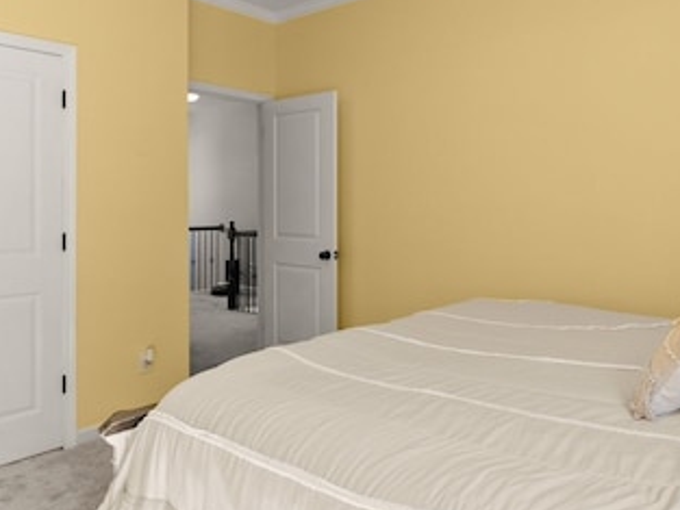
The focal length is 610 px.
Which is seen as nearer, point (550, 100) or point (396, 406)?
point (396, 406)

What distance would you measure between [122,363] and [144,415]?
179 cm

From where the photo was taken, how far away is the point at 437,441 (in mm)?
1338

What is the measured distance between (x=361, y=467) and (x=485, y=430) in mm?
297

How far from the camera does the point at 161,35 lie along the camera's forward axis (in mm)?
3685

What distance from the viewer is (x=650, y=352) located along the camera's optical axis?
1.94 meters

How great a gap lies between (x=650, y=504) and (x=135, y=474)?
1.32 m

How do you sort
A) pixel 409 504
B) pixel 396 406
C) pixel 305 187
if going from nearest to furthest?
1. pixel 409 504
2. pixel 396 406
3. pixel 305 187

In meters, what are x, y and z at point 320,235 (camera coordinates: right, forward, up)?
(-0.12, 4.35, 0.16)

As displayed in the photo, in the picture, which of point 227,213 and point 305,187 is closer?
point 305,187

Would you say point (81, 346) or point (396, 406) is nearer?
point (396, 406)

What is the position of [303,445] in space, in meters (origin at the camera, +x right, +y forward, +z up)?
(-0.07, 1.42, -0.41)

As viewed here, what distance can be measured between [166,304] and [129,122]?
43.8 inches

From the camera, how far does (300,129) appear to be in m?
4.40

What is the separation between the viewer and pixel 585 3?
3.02m

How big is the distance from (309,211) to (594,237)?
2.02 m

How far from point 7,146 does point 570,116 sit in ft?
9.52

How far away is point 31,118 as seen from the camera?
127 inches

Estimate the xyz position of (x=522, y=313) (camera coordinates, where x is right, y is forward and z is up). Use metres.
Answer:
(0.83, 2.74, -0.25)

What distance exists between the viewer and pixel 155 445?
1.74m

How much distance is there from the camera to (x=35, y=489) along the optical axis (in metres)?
2.99

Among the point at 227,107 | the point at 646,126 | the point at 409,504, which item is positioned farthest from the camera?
the point at 227,107

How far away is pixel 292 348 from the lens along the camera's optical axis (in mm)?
2088
